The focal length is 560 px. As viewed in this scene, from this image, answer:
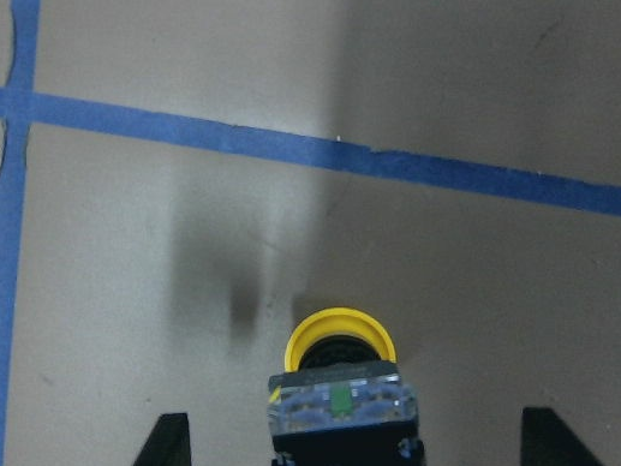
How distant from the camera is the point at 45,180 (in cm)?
19.7

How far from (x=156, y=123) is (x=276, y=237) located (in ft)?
0.19

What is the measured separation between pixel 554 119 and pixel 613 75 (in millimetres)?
24

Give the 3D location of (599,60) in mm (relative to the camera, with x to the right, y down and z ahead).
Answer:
(98, -58, 187)

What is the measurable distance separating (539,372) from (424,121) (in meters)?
0.10

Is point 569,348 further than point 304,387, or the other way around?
point 569,348

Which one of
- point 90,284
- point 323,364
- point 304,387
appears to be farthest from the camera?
point 90,284

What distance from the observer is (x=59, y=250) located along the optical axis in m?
0.20

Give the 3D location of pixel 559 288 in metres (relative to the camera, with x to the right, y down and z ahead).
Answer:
(0.089, 0.020, 0.201)

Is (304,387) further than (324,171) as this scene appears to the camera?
No

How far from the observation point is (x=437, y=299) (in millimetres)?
203

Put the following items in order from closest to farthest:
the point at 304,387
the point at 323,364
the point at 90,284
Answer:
the point at 304,387, the point at 323,364, the point at 90,284

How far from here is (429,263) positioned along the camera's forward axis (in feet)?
0.66

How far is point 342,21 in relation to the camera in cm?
18.6

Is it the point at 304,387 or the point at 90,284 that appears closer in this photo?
the point at 304,387

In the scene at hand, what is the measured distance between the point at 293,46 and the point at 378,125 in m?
0.04

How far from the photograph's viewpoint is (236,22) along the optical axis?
186 millimetres

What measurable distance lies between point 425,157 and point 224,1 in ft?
0.28

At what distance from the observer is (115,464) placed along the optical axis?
217mm

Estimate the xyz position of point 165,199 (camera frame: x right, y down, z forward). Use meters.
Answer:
(-0.051, -0.012, 0.198)

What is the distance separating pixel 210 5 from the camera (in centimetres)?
18.6

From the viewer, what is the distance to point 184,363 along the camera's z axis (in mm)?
209

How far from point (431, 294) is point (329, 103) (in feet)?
0.25
